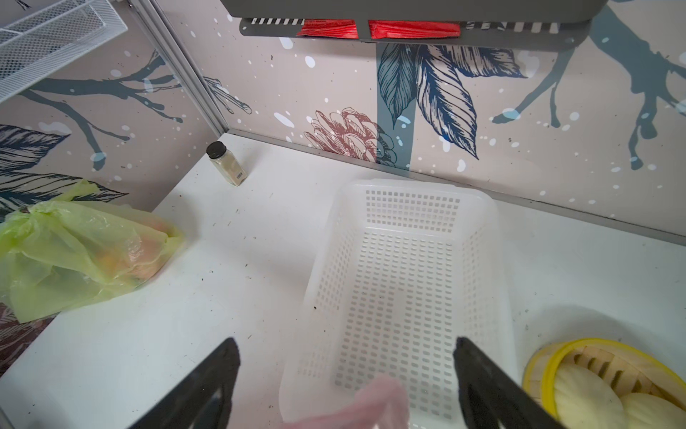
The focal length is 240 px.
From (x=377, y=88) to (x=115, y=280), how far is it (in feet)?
2.057

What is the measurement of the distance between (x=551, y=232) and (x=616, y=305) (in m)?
0.130

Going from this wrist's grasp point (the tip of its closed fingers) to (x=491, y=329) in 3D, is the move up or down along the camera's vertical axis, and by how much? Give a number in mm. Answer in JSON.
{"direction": "down", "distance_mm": 87}

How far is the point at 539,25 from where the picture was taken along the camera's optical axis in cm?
21.0

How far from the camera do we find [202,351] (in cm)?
43.2

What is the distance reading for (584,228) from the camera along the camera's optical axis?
1.455 feet

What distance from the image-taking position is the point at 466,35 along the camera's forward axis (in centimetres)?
23.4

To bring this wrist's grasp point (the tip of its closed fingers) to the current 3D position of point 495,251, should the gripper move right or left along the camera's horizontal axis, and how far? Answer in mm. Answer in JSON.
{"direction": "right", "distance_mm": 214}

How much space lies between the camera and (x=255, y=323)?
444mm

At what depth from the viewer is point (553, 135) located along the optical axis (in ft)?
1.386

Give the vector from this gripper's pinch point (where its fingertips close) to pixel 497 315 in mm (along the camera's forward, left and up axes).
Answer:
(206, -191, -70)

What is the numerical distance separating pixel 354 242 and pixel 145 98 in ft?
2.091

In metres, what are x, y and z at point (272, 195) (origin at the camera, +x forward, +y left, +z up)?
(0.599, 0.178, 0.038)

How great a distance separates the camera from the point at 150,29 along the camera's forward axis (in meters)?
0.577

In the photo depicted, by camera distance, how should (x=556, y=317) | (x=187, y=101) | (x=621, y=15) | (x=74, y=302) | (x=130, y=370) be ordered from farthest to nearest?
(x=187, y=101)
(x=74, y=302)
(x=130, y=370)
(x=556, y=317)
(x=621, y=15)

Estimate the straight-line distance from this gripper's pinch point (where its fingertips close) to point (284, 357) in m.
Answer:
0.375

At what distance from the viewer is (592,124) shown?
0.388m

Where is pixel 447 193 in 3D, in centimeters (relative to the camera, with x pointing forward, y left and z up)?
(40.5, -17.3, 2.9)

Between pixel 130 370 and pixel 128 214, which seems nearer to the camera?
pixel 130 370

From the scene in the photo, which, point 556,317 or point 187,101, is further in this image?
point 187,101

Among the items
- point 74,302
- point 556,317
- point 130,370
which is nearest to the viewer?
point 556,317

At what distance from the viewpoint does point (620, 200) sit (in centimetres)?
44.5

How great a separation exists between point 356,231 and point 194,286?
355mm

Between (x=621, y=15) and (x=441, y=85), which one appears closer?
(x=621, y=15)

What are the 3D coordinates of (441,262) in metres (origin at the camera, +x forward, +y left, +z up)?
(0.442, -0.179, -0.087)

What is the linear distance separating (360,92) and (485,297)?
0.430 metres

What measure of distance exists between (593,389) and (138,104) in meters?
0.979
